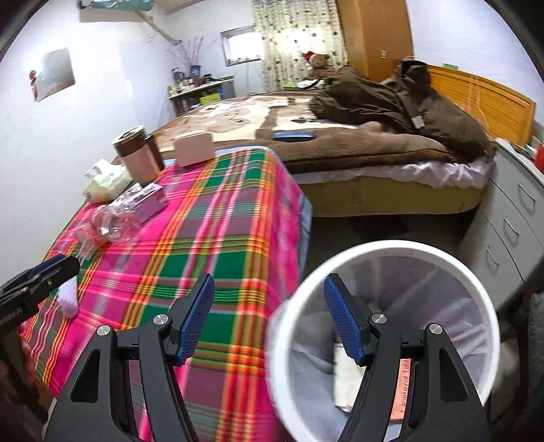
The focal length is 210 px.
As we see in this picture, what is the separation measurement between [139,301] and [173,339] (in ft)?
0.599

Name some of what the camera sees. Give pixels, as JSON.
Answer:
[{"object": "waste bin", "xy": [490, 325]}]

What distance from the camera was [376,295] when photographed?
0.246m

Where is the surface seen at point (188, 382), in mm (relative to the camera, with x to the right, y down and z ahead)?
(-65, 130, 130)

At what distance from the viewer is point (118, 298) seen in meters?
0.205

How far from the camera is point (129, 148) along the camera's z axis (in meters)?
0.360

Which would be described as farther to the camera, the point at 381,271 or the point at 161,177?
the point at 161,177

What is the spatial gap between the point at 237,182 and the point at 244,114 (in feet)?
2.831

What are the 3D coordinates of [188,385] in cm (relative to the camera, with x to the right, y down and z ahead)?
(-6.5, 13.2, 12.9)

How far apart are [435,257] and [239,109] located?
1.271 metres

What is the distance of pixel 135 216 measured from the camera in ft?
0.941

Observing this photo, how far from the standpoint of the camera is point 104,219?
0.257m

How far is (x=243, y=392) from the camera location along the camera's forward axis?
0.123 metres

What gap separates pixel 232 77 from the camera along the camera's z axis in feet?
6.835

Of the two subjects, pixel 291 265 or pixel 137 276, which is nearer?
pixel 137 276

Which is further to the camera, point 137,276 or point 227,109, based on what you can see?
point 227,109

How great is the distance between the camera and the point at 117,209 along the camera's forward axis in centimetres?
26.8

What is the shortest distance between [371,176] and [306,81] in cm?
200.6
